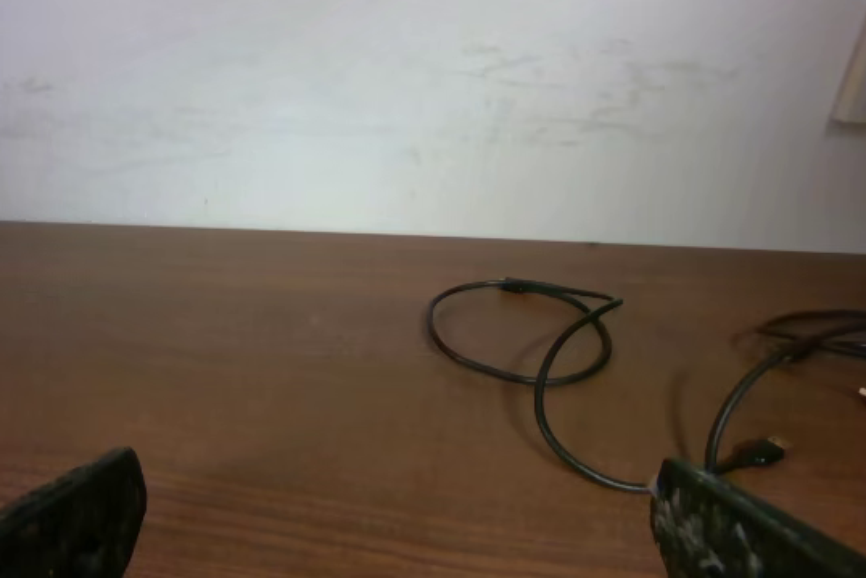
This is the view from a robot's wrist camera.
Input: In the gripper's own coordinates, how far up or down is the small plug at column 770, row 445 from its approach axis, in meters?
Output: 0.150 m down
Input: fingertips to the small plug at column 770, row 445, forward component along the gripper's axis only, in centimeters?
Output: 18.1 cm
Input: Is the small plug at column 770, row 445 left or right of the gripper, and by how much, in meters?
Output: 0.226 m to the right
